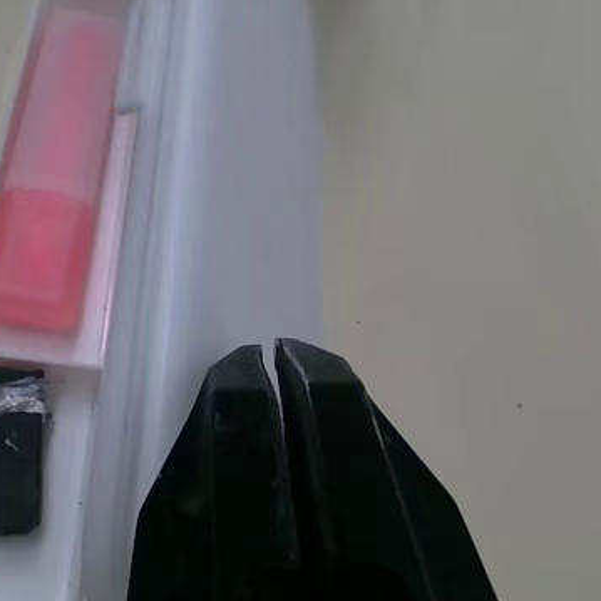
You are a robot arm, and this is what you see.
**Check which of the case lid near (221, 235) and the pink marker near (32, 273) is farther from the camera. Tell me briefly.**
Looks like the pink marker.

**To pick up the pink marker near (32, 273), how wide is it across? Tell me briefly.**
1.1 inches or so.

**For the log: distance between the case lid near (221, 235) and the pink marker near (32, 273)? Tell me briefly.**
Roughly 3.0 inches in a straight line.

